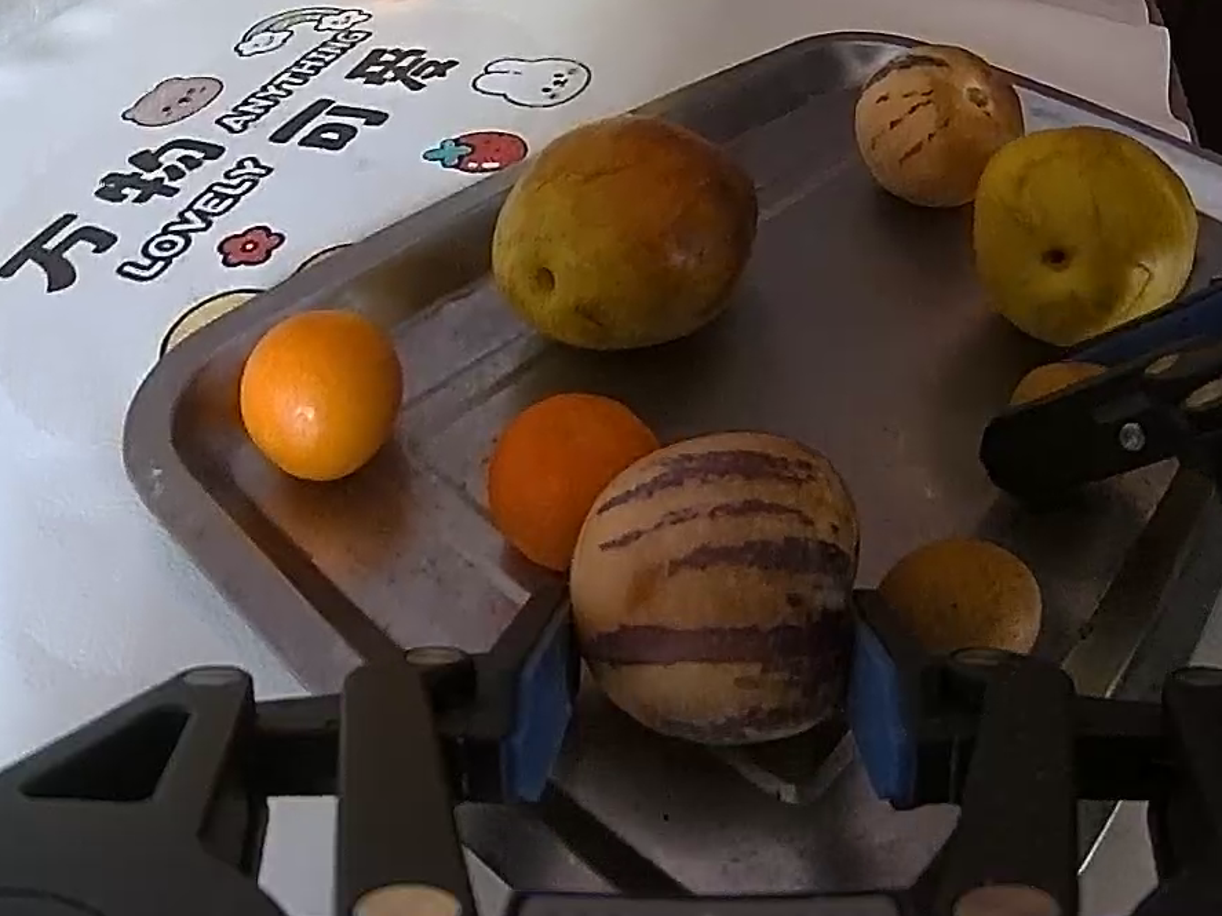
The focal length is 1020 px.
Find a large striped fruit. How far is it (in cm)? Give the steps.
Location: (715, 559)
Opposite edges: (713, 435), (713, 744)
Apparent size = 744 - 435 = 309 px
Real size ≈ 4.4 cm
Distance = focal length * real size / apparent size = 1020 * 4.4 / 309 = 14.5 cm
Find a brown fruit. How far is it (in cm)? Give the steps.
Location: (624, 237)
Opposite edges: (569, 344), (678, 126)
Apparent size = sqrt((678 - 569)^2 + (344 - 126)^2) = 244 px
Real size ≈ 5.3 cm
Distance = focal length * real size / apparent size = 1020 * 5.3 / 244 = 22.2 cm
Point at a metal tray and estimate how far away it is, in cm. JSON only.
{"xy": [861, 342], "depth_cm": 25.2}
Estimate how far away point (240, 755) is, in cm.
7.9
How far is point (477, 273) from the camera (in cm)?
25.7
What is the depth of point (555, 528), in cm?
17.4
